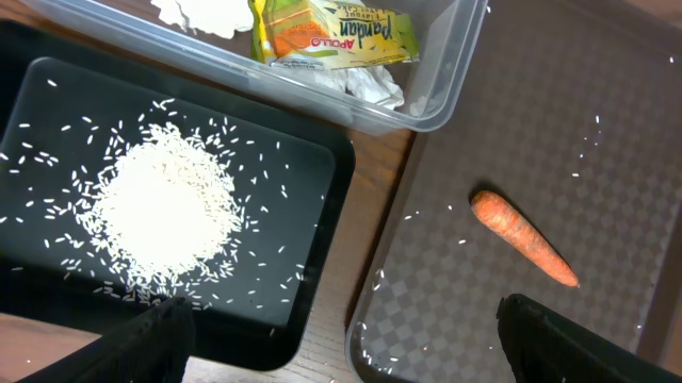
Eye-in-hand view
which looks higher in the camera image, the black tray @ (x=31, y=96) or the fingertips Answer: the black tray @ (x=31, y=96)
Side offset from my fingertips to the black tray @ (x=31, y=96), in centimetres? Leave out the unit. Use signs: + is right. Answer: -24.0
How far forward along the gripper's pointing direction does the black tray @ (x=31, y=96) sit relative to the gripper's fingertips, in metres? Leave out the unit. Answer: 0.197
